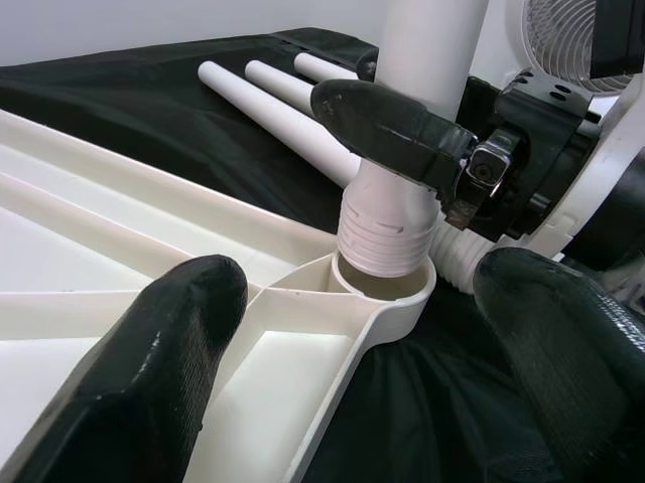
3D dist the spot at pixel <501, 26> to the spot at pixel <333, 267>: 57.6 centimeters
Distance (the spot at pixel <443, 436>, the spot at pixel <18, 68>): 53.3 centimeters
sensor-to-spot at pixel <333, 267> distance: 21.4 centimeters
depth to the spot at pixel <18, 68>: 43.1 centimeters
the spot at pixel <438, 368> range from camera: 20.6 centimeters
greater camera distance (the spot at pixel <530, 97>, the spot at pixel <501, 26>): the spot at pixel <501, 26>
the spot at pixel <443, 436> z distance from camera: 18.1 centimeters
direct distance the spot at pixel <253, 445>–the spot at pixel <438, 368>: 10.0 centimeters
